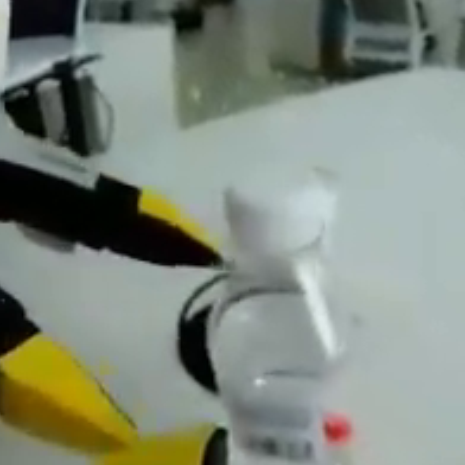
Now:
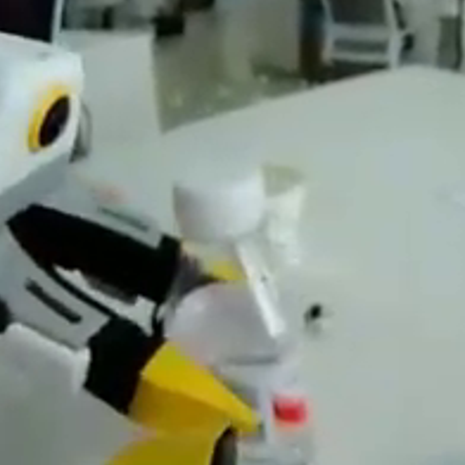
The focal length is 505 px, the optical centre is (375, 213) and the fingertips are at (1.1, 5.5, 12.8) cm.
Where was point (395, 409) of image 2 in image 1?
[432, 423]
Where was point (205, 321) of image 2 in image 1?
[251, 332]
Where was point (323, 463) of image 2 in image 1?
out of view
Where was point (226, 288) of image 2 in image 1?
[276, 299]
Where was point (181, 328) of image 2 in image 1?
[225, 338]
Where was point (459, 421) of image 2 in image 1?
out of view
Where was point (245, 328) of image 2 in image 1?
[296, 342]
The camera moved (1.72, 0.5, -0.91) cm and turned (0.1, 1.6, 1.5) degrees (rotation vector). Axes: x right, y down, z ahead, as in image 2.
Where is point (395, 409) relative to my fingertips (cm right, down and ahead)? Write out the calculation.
Match in image 1: (432, 423)
Lens distortion: too large to triangulate
Depth ≈ 29.1 cm
Right of the camera ≈ 1.2 cm
Down from the camera ≈ 12.0 cm
Offset = (right, down, depth) − fingertips = (1.2, 12.0, 29.1) − (1.1, 5.5, 12.8) = (0.1, 6.5, 16.3) cm
Between the fingers? no
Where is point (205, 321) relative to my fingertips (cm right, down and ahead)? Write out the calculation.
Match in image 1: (251, 332)
Lens distortion: too large to triangulate
Depth ≈ 17.4 cm
Right of the camera ≈ -6.2 cm
Down from the camera ≈ 4.0 cm
Offset = (right, down, depth) − fingertips = (-6.2, 4.0, 17.4) − (1.1, 5.5, 12.8) = (-7.3, -1.5, 4.6) cm
Between the fingers? no
